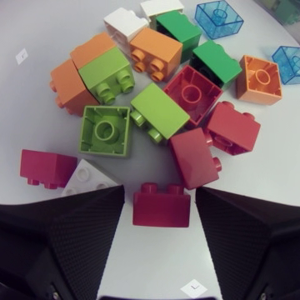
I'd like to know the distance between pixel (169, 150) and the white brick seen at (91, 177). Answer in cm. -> 5.7 centimeters
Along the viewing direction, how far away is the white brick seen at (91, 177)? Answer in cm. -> 11.8 centimeters
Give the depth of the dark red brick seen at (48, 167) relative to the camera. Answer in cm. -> 10.8 centimeters
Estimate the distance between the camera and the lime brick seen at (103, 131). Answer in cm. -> 12.7 centimeters
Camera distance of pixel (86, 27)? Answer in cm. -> 15.4 centimeters
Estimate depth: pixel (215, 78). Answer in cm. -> 11.8 centimeters
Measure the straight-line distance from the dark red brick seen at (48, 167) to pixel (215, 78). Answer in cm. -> 12.4 centimeters
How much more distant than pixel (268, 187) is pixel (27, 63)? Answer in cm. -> 2.8 centimeters
